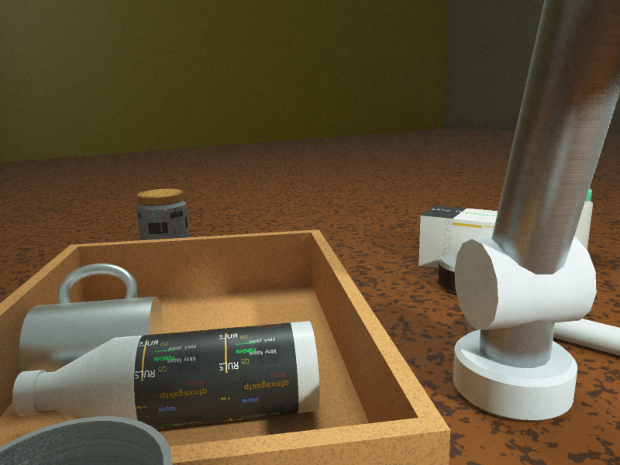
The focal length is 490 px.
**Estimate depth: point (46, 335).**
Estimated at 0.384 metres.

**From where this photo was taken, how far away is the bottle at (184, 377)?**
Roughly 0.330 metres from the viewpoint.

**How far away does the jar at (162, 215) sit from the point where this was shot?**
It's about 0.739 metres away.

